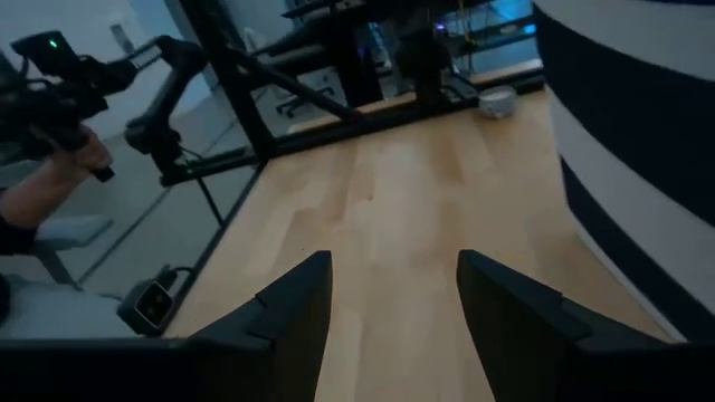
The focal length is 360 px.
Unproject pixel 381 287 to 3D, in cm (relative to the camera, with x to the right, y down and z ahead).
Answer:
(2.4, 8.9, 37.6)

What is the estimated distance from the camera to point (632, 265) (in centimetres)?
26.1

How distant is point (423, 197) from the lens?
1.607 ft

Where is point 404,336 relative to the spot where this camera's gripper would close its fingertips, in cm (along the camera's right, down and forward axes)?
(3.0, 10.0, 21.0)

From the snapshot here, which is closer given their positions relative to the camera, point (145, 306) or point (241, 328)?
point (241, 328)

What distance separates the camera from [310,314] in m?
0.078

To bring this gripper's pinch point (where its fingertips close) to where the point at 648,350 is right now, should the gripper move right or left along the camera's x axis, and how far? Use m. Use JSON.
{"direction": "right", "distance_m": 0.024}

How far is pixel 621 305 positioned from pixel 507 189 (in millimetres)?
193

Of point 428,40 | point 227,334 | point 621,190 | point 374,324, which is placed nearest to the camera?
point 227,334

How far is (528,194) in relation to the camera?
42.5 cm

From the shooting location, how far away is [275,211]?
581 mm

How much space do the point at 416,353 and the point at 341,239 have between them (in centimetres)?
19.6

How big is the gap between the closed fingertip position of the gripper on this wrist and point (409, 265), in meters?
0.290

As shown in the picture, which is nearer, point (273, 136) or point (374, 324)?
point (374, 324)

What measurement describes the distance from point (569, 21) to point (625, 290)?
21.6 centimetres

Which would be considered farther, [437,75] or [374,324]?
[437,75]

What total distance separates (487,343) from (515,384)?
0.50 inches

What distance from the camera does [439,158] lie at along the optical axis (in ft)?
1.847

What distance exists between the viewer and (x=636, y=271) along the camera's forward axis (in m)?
0.260

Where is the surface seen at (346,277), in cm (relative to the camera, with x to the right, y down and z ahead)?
(-1.3, 8.4, 40.5)

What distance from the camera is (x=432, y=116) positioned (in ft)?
2.302

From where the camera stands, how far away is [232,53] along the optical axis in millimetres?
667

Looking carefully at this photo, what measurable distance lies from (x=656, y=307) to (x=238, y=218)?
1.776 ft

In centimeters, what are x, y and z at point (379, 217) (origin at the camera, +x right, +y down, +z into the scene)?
(2.7, 2.0, 48.2)

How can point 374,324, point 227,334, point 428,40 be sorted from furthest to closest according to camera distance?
point 428,40 > point 374,324 > point 227,334

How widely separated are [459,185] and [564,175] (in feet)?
0.534

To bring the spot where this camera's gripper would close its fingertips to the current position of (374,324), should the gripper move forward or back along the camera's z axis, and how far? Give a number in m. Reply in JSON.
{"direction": "forward", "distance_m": 0.230}
